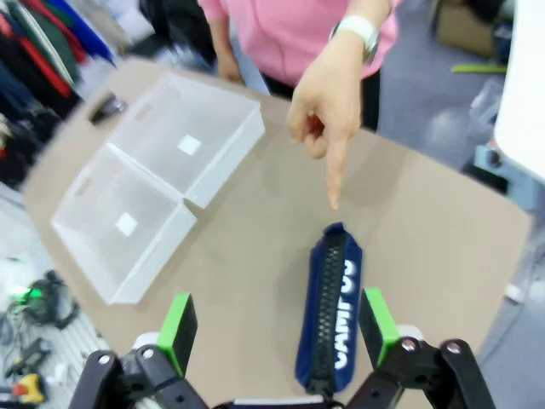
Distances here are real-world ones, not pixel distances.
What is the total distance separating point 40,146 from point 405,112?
3018 millimetres

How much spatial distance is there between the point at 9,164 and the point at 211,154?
8.759 ft

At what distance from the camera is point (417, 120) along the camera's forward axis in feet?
4.997

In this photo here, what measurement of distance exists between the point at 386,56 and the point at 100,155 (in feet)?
6.090

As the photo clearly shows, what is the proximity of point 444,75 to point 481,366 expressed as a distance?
1.631 m

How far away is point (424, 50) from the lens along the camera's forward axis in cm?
171.6

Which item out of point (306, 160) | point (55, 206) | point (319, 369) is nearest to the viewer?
point (319, 369)

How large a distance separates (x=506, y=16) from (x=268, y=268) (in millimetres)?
2073

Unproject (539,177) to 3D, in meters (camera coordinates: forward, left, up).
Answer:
(0.408, -0.481, 0.059)

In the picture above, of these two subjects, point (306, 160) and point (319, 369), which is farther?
point (306, 160)

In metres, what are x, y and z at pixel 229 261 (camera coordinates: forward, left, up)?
(0.495, 0.070, -0.082)

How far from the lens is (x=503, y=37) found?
4.213 ft

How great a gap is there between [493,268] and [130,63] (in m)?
1.096

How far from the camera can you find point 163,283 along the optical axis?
512mm

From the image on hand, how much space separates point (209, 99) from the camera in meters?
0.609

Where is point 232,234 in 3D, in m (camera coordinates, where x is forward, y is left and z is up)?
(0.514, 0.068, -0.041)

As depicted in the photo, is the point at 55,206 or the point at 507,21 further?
the point at 507,21

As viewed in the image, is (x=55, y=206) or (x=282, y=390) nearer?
(x=282, y=390)

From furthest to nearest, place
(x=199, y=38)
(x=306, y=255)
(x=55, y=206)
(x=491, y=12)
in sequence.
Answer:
(x=199, y=38)
(x=491, y=12)
(x=55, y=206)
(x=306, y=255)

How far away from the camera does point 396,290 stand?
0.408m

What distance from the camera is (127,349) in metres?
0.478

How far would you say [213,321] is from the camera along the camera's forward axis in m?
0.461

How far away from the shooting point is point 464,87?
1.513 m
